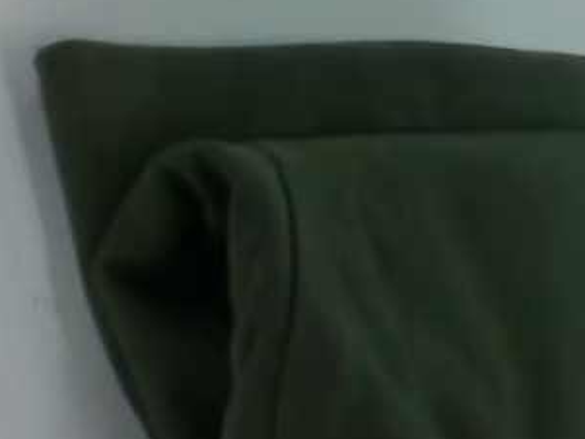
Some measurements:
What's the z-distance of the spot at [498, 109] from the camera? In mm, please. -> 279
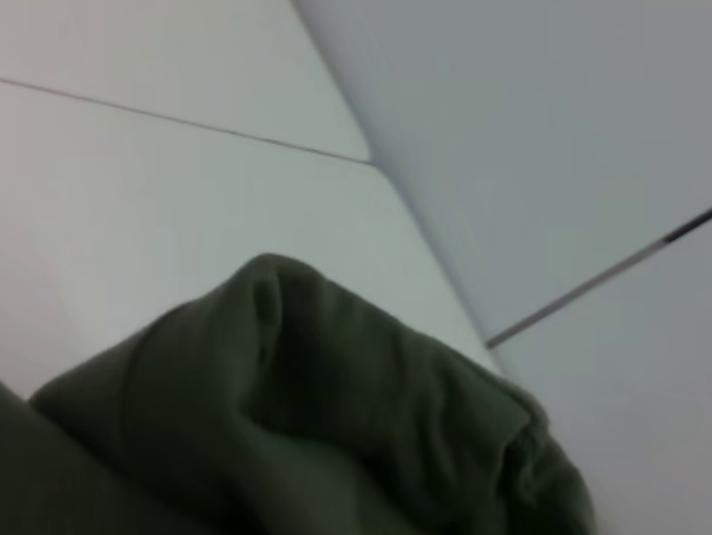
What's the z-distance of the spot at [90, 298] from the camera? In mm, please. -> 399
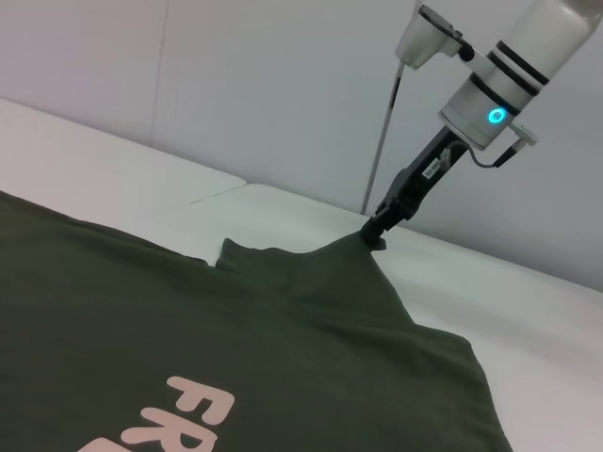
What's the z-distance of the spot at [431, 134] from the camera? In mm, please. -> 797
